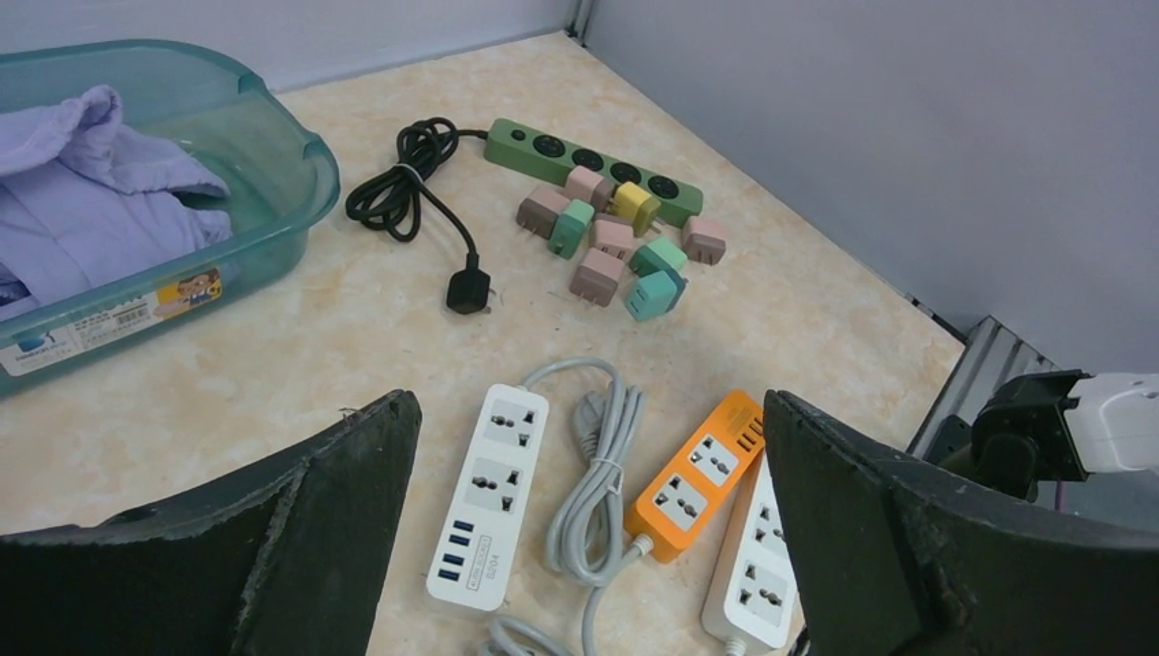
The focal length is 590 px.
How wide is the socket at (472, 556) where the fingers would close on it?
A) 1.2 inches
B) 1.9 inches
B
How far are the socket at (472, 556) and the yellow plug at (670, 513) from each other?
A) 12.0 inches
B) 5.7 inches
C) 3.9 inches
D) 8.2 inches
B
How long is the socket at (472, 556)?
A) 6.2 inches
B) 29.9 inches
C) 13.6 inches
A
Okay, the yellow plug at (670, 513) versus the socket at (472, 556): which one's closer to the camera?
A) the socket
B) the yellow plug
A
